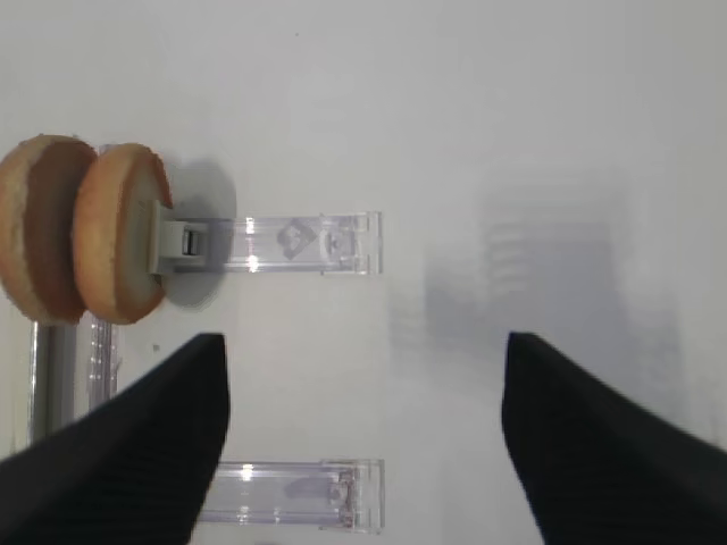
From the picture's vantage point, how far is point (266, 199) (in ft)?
1.128

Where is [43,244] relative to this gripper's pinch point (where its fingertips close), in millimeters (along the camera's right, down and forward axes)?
(-144, -30, 127)

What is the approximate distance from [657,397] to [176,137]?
327 mm

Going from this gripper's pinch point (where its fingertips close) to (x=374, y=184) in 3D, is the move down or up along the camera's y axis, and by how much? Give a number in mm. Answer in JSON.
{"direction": "up", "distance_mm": 68}

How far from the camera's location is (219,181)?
13.65 inches

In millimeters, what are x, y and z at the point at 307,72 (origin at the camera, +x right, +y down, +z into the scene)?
(-37, -114, 347)

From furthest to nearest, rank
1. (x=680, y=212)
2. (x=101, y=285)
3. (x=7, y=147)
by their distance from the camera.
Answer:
(x=7, y=147) → (x=680, y=212) → (x=101, y=285)

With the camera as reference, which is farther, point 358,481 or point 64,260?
point 358,481

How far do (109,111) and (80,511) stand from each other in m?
0.344

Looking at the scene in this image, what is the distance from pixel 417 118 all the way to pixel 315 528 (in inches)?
9.99

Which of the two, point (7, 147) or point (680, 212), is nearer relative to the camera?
point (680, 212)

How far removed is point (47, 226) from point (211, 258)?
0.105 meters

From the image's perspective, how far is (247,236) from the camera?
343 millimetres

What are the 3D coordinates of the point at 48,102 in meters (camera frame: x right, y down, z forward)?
(-0.204, -0.098, 0.359)

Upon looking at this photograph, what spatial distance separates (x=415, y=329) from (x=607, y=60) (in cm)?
19.8

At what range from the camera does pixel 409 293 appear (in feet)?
1.097

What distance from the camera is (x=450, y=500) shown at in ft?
1.070

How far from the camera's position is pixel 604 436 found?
7.8 centimetres

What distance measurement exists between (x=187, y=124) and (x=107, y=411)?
295mm

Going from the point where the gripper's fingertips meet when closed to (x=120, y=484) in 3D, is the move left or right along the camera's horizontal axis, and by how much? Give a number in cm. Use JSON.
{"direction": "left", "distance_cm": 3.1}

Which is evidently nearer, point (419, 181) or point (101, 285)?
point (101, 285)

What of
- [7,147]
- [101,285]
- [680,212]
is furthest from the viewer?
[7,147]

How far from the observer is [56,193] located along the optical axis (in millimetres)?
257

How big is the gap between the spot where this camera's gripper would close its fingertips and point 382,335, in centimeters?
21.3

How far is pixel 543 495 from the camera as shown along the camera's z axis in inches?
3.95

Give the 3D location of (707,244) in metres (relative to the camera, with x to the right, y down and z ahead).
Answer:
(0.197, -0.006, 0.324)

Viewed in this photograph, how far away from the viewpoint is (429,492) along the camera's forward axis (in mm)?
327
